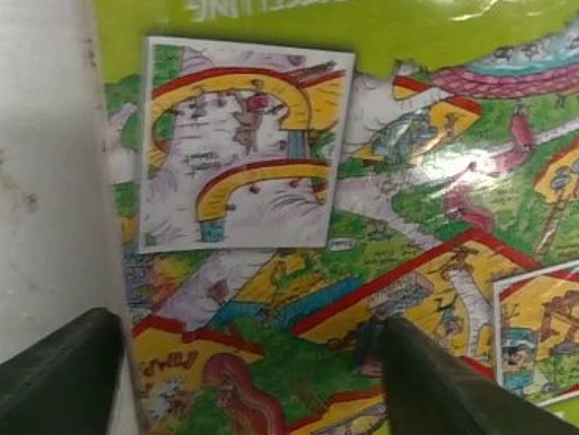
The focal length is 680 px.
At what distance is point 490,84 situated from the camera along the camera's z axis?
0.436 feet

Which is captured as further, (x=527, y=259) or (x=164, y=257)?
(x=527, y=259)

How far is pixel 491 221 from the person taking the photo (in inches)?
5.65

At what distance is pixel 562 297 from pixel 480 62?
0.060 meters

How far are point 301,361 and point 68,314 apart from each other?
56mm

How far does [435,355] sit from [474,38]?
5.9 centimetres

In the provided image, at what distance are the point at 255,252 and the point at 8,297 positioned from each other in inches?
2.41

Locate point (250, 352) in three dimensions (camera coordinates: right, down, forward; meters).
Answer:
(-0.008, 0.027, 0.138)

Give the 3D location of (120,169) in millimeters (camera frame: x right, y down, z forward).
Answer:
(-29, -8, 117)

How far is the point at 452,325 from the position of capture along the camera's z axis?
5.93 inches

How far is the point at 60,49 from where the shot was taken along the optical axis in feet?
0.447

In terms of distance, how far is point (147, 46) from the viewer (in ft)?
0.367

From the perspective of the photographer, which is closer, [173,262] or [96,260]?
[173,262]

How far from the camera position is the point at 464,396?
95mm

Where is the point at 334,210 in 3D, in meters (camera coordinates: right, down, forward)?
(0.009, -0.001, 0.132)

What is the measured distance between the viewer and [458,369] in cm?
10.8

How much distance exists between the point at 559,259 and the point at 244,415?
77 millimetres

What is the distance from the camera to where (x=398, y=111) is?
129 millimetres

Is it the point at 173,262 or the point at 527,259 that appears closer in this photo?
the point at 173,262

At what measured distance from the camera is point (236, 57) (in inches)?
4.60

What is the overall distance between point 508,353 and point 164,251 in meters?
0.085
